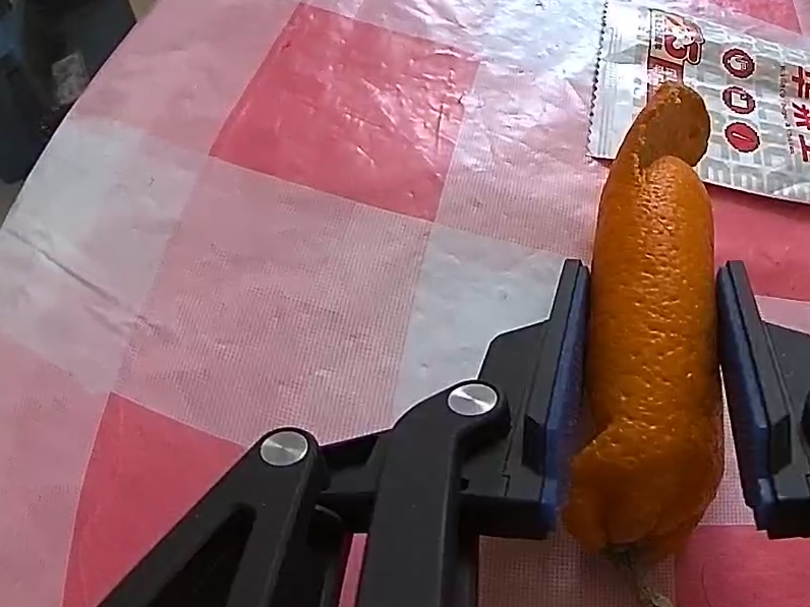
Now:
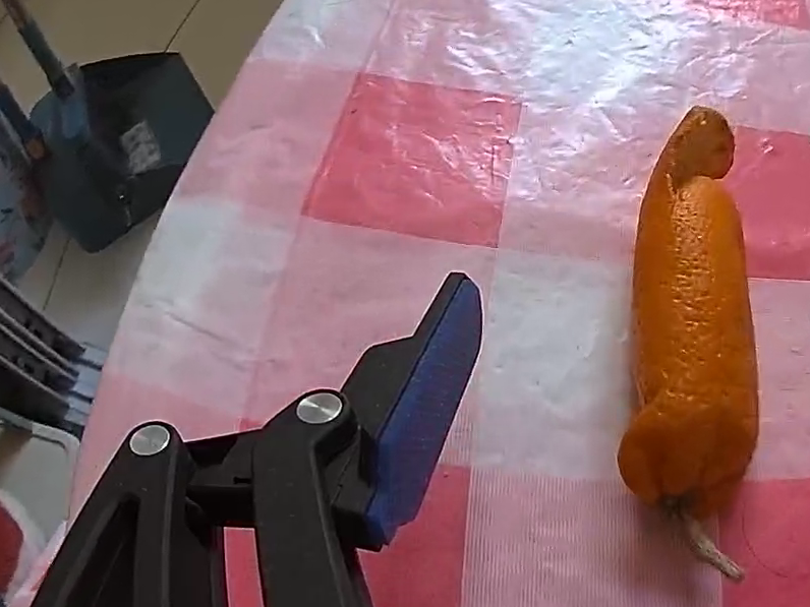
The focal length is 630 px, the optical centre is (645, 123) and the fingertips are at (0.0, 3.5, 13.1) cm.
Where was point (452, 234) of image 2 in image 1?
[383, 200]
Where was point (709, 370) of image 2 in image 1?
[676, 394]
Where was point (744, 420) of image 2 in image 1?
[710, 457]
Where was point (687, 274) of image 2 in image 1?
[652, 272]
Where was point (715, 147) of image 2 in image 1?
[689, 131]
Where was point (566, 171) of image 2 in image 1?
[522, 143]
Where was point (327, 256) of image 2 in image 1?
[233, 210]
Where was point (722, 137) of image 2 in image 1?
[697, 120]
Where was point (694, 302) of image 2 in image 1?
[659, 308]
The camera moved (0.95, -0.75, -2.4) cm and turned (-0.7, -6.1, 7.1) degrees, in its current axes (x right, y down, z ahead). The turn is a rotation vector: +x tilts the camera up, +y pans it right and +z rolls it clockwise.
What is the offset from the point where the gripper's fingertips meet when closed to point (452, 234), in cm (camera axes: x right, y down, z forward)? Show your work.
Same point in image 1: (383, 200)
Lens distortion: too large to triangulate
Depth ≈ 15.4 cm
Right of the camera ≈ -4.9 cm
Down from the camera ≈ 2.8 cm
Offset = (right, down, depth) - fingertips = (-4.9, 2.8, 15.4) - (0.0, 3.5, 13.1) = (-4.9, -0.7, 2.3) cm
Between the fingers? no
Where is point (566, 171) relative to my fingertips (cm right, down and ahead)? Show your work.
Same point in image 1: (522, 143)
Lens distortion: small
Corrected for the turn = (522, 143) rotated by (0.7, 6.1, -7.1) degrees = (593, 146)
Parallax in x = 593 - 566 = 27 px
Pixels from centre = 593 - 645 = -52 px
Depth = (focal length · move right - pixels from centre · move ahead) / parallax = (630 · 0.95 - (-52) · (-2.4)) / 27 = (598.5 - 124.8) / 27 = 473.7 / 27 = 17.5 cm
Right of the camera = (x - centre x) · depth / focal length = (566 - 645) · 17.5 / 630 = -2.2 cm
Down from the camera = (y - centre y) · depth / focal length = (171 - 123) · 17.5 / 630 = 1.3 cm
Offset = (right, down, depth) - fingertips = (-2.2, 1.3, 17.5) - (0.0, 3.5, 13.1) = (-2.2, -2.2, 4.4) cm
Between the fingers? no
